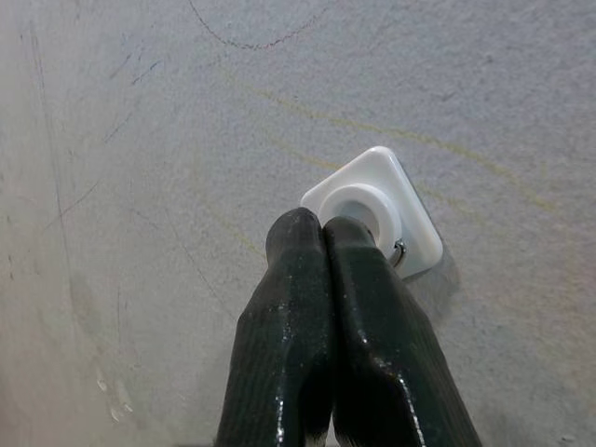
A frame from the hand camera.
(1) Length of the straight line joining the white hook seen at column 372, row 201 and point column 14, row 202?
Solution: 44.4 centimetres.
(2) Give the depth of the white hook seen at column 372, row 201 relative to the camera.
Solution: 12.9 centimetres.
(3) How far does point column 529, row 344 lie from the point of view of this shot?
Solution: 11.3 centimetres.
